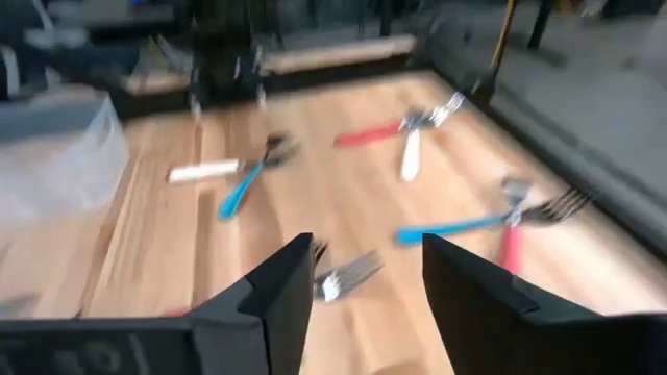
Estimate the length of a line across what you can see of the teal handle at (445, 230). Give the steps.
Actual size ≈ 11.2 cm
Edge pixels: (395, 238), (501, 223)
Size in the image = sqrt((501 - 395)^2 + (238 - 223)^2) = 107 px
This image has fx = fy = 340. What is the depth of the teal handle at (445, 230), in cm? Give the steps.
Distance = focal length * actual size / size in the image = 340 * 11.2 / 107 = 35.6 cm
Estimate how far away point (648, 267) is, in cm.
29.7
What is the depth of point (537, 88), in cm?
248.6
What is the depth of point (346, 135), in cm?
47.5
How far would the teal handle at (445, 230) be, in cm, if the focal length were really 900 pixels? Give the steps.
Distance = focal length * actual size / size in the image = 900 * 11.2 / 107 = 94.2 cm
